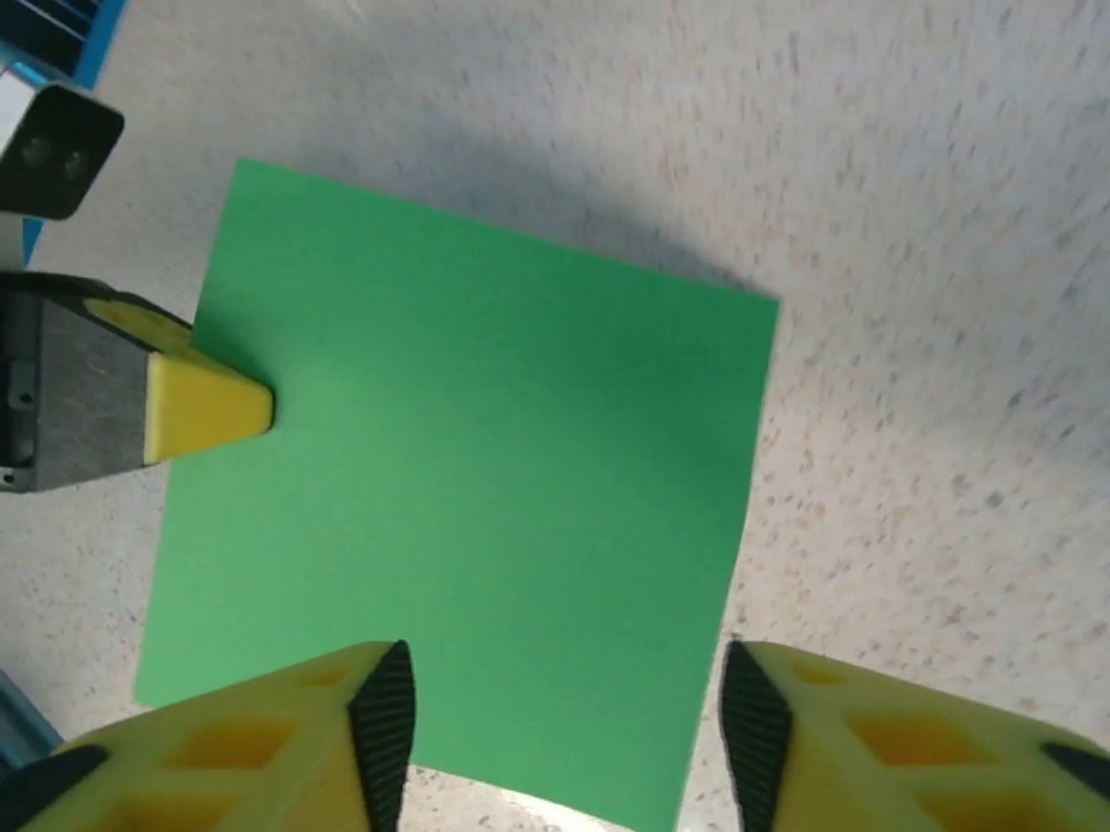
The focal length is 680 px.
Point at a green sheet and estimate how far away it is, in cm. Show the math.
Position in the image: (498, 475)
Edge pixels: (241, 443), (732, 568)
Apparent span = sqrt((732 - 241)^2 + (568 - 443)^2) = 507 px
Real span ≈ 16.8 cm
Depth = focal length * real span / apparent span = 680 * 16.8 / 507 = 22.5 cm
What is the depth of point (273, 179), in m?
0.227
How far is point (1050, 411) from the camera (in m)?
0.202
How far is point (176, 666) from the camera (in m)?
0.231
